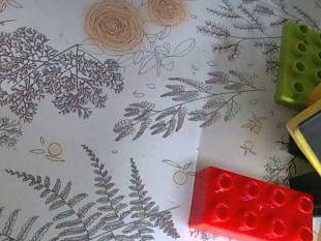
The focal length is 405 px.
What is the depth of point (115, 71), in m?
0.249
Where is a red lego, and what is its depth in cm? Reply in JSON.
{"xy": [254, 210], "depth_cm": 21.3}
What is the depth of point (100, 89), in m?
0.242
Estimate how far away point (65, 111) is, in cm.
23.2
